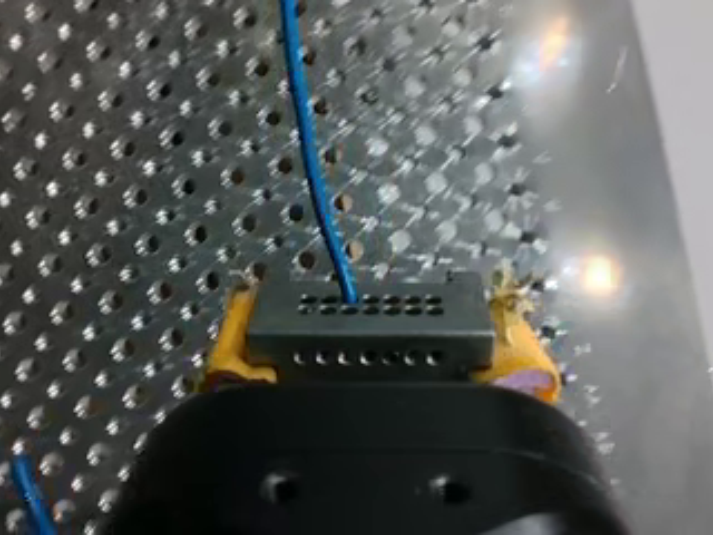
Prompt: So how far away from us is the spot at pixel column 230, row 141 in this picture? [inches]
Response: Approx. 10.6 in

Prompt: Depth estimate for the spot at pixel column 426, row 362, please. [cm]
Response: Approx. 11.5 cm

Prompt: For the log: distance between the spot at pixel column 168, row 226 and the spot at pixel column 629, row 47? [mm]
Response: Approx. 198 mm

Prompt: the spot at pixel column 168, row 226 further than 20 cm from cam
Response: Yes

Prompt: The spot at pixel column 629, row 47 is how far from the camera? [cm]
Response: Approx. 26.7 cm

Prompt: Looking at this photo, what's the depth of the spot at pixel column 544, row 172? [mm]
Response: Approx. 269 mm

